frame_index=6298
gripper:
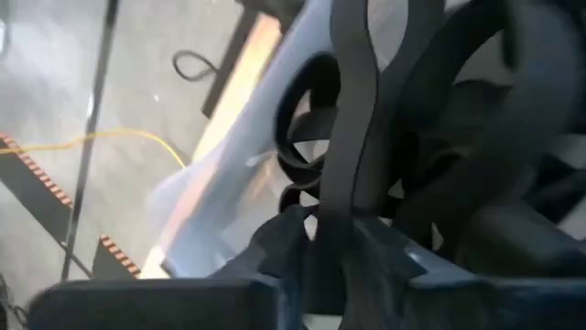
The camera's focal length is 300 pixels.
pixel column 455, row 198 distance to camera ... 3.9 inches
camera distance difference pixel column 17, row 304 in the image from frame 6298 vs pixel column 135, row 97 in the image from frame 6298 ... 50.2 inches
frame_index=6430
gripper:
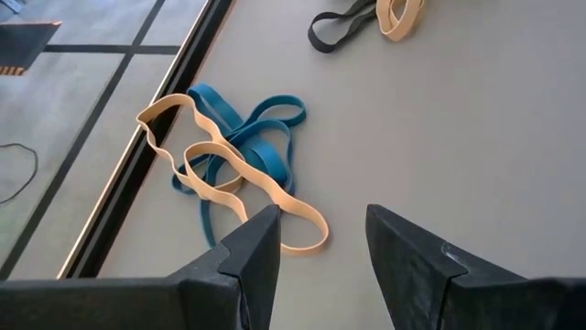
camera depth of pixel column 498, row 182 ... 9.6 inches
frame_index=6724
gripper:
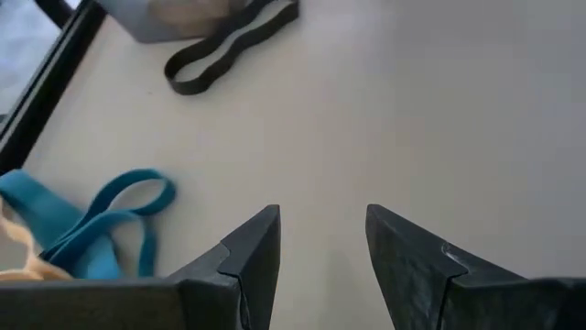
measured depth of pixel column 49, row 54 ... 12.2 inches
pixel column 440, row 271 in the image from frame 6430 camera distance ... 2.4 inches
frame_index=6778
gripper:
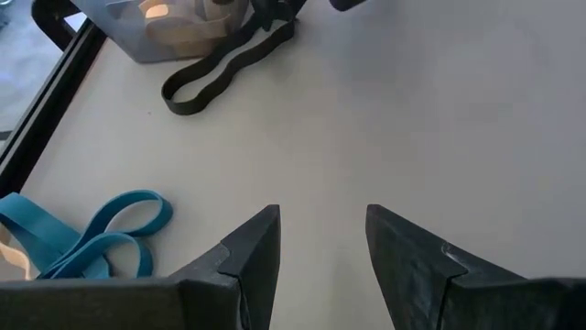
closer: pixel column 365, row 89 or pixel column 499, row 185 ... pixel column 499, row 185
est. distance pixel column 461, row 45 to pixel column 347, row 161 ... 5.6 inches
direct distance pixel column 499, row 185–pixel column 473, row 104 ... 2.5 inches
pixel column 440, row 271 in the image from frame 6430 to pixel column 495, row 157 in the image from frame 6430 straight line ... 9.5 inches
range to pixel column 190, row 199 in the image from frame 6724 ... 8.3 inches
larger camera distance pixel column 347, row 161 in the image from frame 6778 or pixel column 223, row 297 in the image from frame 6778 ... pixel column 347, row 161 in the image from frame 6778
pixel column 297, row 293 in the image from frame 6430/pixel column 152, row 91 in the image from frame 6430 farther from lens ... pixel column 152, row 91 in the image from frame 6430
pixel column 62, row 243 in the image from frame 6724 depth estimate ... 7.7 inches
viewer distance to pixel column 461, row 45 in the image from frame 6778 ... 9.5 inches
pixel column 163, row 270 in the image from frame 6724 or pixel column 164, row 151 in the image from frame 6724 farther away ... pixel column 164, row 151 in the image from frame 6724
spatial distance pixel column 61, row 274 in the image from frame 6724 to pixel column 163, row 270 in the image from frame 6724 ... 2.4 inches
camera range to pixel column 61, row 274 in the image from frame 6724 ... 7.1 inches
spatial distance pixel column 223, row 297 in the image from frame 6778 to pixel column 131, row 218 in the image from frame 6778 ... 8.1 inches
